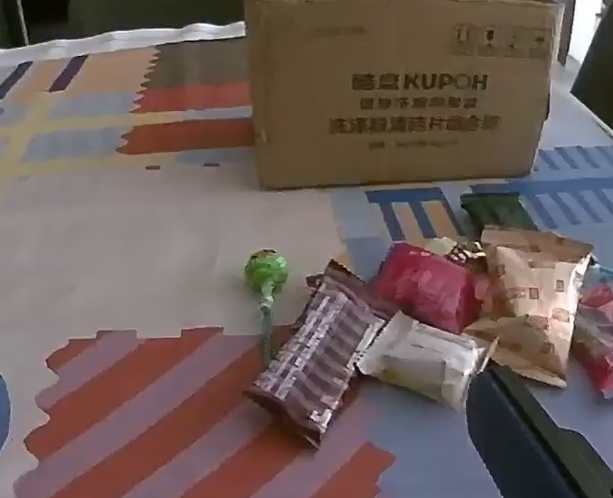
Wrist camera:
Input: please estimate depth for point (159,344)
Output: about 30.2cm
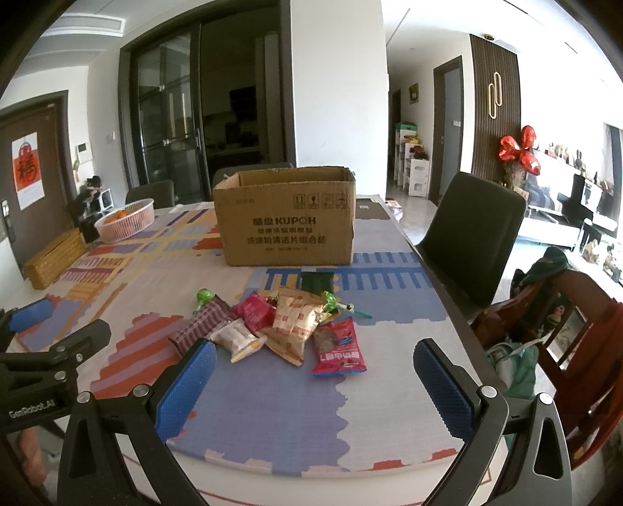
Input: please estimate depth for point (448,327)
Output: about 28.1cm
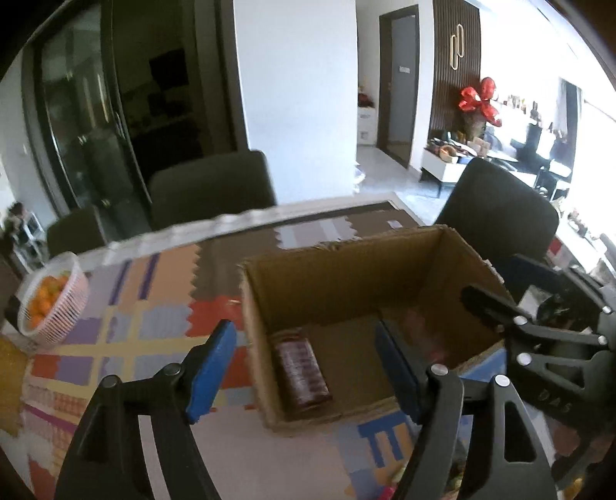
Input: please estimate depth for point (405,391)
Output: about 7.5cm
